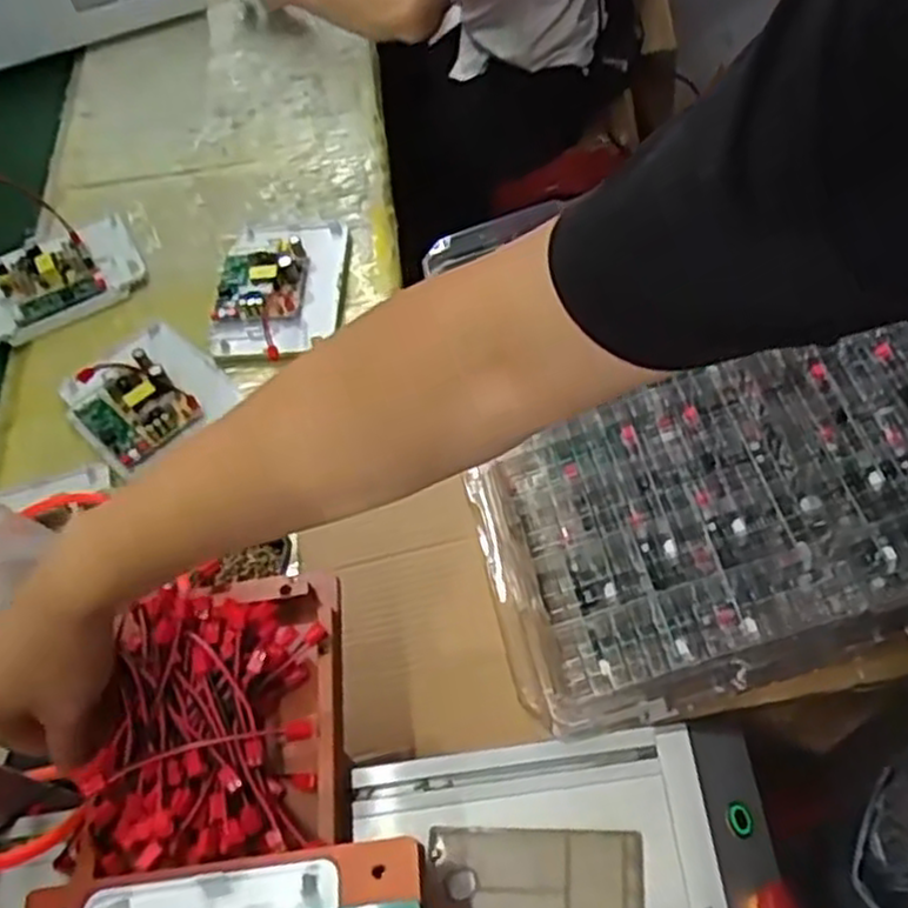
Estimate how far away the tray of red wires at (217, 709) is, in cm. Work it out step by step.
Opposite edges: (197, 575), (197, 869)
True size ≈ 17.4 cm
Apparent size = 869 − 575 = 294 px
Focal length ≈ 840 px
Distance from the camera = focal length × true size / apparent size = 840 × 17.4 / 294 = 49.7 cm
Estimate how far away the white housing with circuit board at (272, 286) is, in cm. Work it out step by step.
Opposite edges: (278, 230), (278, 360)
True size ≈ 14.1 cm
Apparent size = 360 − 230 = 130 px
Distance from the camera = focal length × true size / apparent size = 840 × 14.1 / 130 = 91.1 cm
